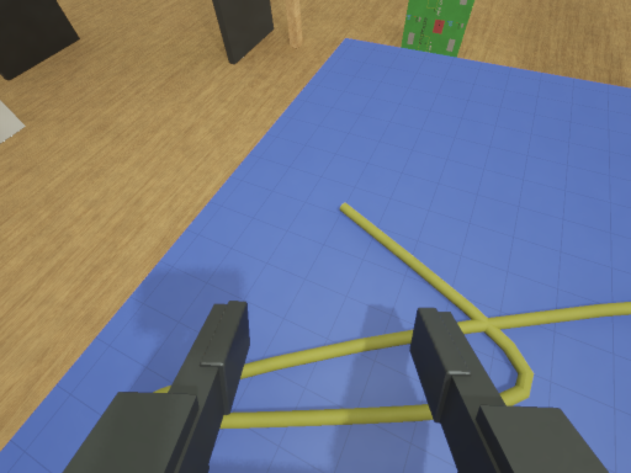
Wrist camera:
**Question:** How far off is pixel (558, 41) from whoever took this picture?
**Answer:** Pixel (558, 41) appears at a camera distance of 204.3 centimetres.

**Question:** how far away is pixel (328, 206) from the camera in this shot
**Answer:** The distance from the camera to pixel (328, 206) is 22.5 centimetres.

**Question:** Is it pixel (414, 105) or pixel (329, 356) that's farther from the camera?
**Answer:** Ranking pixel (414, 105) and pixel (329, 356) by depth, the farther comes out as pixel (414, 105).

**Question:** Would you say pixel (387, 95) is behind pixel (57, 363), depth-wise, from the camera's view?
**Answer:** No.

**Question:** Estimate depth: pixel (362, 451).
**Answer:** The z-distance from the camera to pixel (362, 451) is 14.5 centimetres.

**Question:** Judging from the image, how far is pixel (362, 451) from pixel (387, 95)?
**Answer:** Pixel (362, 451) and pixel (387, 95) are 27.6 centimetres apart.

